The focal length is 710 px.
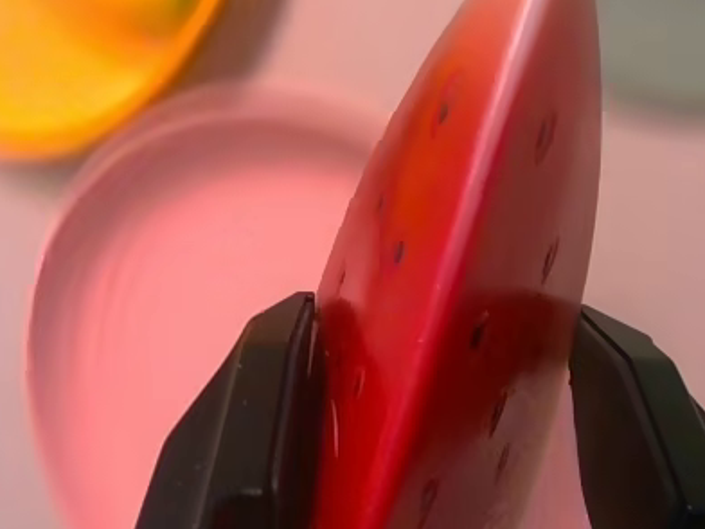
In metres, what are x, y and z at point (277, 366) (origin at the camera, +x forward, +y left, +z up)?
(0.099, 0.010, -0.014)

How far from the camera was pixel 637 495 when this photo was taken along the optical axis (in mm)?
89

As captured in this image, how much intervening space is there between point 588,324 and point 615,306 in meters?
0.075

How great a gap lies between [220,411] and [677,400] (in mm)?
62

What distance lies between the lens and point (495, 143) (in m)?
0.076

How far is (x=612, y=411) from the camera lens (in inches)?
4.02

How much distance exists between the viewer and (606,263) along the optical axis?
186 mm

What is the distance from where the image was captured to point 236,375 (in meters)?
0.098

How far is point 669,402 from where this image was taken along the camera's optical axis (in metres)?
0.094

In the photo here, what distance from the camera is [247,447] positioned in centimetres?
8.5

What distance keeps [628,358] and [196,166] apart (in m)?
0.175

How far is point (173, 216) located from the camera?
0.825ft

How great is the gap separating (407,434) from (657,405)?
0.039m

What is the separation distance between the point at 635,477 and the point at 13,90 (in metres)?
0.266

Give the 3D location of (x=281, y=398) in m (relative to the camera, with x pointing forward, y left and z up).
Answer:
(0.093, 0.009, -0.018)

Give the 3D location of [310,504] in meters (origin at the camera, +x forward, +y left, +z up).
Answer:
(0.089, 0.005, -0.030)

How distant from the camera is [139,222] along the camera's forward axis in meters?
0.257
